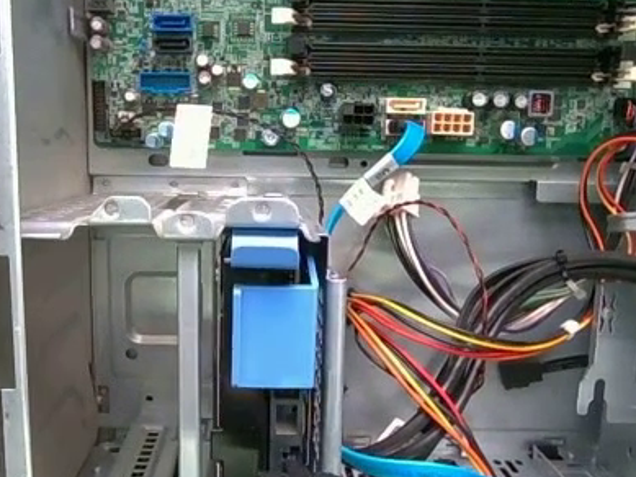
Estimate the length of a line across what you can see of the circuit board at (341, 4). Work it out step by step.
Actual size ≈ 21.8 cm
Opposite edges: (89, 4), (599, 4)
Apparent size = 599 - 89 = 510 px
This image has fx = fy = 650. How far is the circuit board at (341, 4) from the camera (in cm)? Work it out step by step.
Depth = focal length × actual size / apparent size = 650 × 21.8 / 510 = 27.8 cm
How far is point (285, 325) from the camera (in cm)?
16.0
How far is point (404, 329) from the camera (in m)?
0.250
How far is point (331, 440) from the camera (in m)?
0.174
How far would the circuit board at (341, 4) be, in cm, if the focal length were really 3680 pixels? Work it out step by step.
Depth = focal length × actual size / apparent size = 3680 × 21.8 / 510 = 157.3 cm
